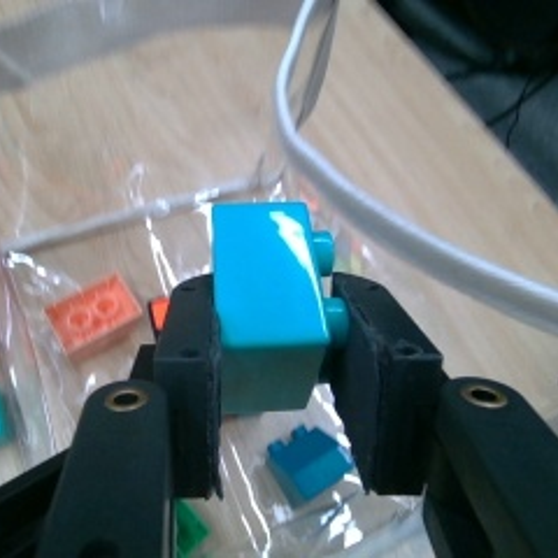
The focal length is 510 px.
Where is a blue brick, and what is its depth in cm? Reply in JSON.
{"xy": [308, 461], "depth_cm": 25.0}
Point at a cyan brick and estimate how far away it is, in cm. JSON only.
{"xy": [263, 289], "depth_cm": 9.1}
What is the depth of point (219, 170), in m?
0.371
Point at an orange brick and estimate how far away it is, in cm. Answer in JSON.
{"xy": [94, 312], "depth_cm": 28.6}
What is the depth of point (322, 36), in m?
0.244
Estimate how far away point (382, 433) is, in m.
0.075
